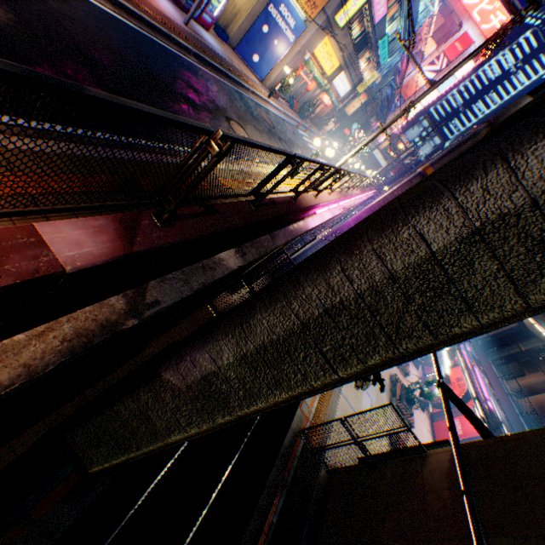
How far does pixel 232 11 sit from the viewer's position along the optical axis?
58.0 ft

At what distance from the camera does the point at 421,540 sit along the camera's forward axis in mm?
8633

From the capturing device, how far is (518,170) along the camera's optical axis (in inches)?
84.8

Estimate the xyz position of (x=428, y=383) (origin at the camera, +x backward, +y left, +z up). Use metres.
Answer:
(-23.09, -13.24, -9.42)

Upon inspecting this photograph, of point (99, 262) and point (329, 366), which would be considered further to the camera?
point (329, 366)

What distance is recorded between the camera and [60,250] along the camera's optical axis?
227cm

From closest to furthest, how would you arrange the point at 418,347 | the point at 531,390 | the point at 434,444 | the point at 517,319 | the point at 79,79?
the point at 418,347 < the point at 517,319 < the point at 79,79 < the point at 434,444 < the point at 531,390

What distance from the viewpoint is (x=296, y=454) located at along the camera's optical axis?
12445mm

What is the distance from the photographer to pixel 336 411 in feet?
54.0

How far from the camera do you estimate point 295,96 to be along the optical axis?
2620 centimetres

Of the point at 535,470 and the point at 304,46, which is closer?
the point at 535,470

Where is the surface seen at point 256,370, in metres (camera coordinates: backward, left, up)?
(-3.80, 0.22, -1.37)

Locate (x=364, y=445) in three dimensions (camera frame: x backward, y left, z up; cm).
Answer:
(-1217, -409, -774)

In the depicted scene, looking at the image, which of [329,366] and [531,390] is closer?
[329,366]

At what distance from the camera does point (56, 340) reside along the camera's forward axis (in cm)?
258

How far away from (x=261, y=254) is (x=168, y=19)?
474 inches

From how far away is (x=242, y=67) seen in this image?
18109 millimetres

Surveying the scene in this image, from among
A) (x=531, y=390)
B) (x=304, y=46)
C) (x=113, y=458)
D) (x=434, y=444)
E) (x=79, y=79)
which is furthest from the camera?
(x=531, y=390)

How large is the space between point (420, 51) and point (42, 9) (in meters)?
70.2

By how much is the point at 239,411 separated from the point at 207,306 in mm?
9315

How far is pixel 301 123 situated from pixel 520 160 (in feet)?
88.9

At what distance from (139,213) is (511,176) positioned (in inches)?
141

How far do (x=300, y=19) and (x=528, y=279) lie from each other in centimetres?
2261
